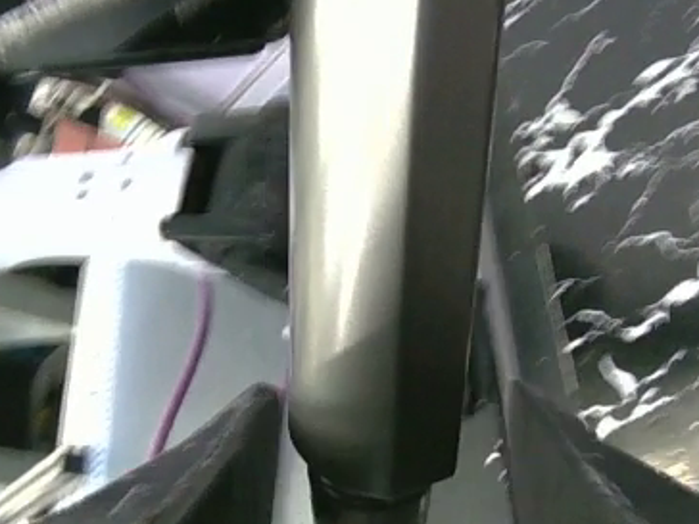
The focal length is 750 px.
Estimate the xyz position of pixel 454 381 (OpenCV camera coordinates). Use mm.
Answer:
(15, 17, 104)

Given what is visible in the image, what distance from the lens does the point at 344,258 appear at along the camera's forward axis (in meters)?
0.10

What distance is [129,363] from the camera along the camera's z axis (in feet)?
2.43

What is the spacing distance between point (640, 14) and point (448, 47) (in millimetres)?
338

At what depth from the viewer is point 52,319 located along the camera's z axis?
232.5 centimetres

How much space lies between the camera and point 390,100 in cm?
8.7

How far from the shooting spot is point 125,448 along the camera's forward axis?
69.0cm

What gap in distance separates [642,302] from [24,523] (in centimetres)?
72.8

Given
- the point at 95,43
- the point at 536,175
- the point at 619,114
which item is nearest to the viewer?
the point at 95,43

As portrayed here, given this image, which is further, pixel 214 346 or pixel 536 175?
pixel 214 346

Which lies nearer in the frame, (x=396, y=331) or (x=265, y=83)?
(x=396, y=331)

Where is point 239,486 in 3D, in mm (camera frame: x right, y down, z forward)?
(-15, 31, 105)

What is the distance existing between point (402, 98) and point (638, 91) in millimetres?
314

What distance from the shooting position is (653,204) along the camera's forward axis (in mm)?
335

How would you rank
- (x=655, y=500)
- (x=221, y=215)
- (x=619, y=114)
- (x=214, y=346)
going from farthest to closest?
(x=214, y=346) → (x=619, y=114) → (x=221, y=215) → (x=655, y=500)

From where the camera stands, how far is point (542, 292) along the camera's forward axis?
0.37 metres

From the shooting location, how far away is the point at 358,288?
0.10 metres

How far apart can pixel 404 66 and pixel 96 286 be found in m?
0.85

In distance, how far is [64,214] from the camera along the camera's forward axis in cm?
39.3

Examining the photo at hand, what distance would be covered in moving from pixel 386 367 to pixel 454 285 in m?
0.01

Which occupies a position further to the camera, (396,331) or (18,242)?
(18,242)

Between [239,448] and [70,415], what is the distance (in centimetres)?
78.4

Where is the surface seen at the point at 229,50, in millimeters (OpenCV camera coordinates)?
(-23, -41, 152)
